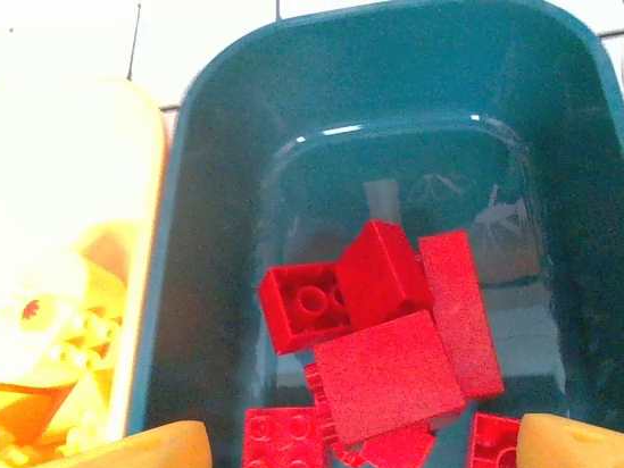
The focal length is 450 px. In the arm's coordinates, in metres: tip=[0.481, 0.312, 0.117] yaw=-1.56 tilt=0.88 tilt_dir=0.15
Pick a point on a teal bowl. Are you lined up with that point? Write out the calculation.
Teal bowl: at (216, 227)
Going straight down, the gripper lands at: (393, 453)
Error right in the picture ≈ -0.070 m
Error up in the picture ≈ 0.091 m
Picture right, in the arm's axes = (cos(yaw), sin(yaw)) = (cos(-1.56), sin(-1.56)) = (0.011, -1.000)
Picture up, in the arm's axes = (-sin(yaw), cos(yaw)) = (1.000, 0.011)
Move = error right × picture right + error up × picture up = -0.070 × (0.011, -1.000) + 0.091 × (1.000, 0.011) = (0.090, 0.071) m
New position = tip + move = (0.481, 0.312) + (0.090, 0.071) = (0.571, 0.383) m
Distance to move = √(0.090² + 0.071²) = 0.115 m
Lined up (within 0.02 m)? 0.115 ≥ 0.02, so no
